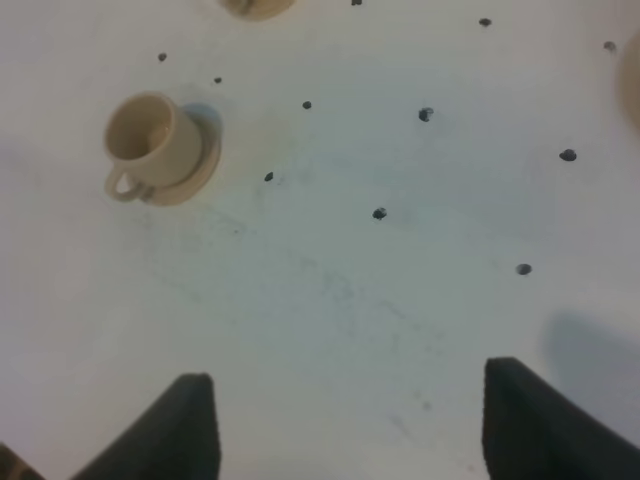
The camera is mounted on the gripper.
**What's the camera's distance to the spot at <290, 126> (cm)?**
40.6 centimetres

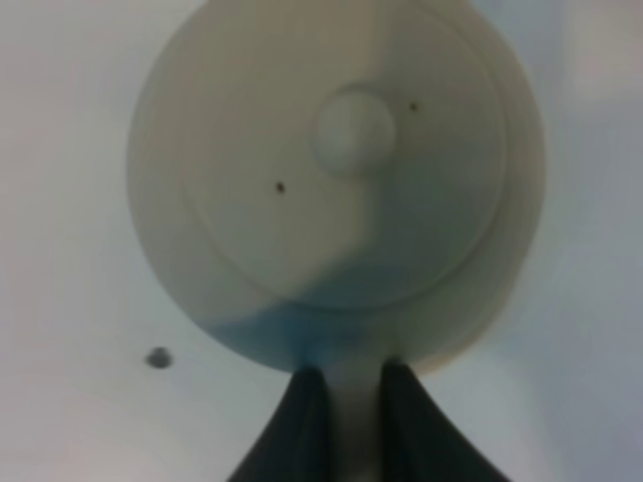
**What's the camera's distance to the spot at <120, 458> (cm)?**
22.1 centimetres

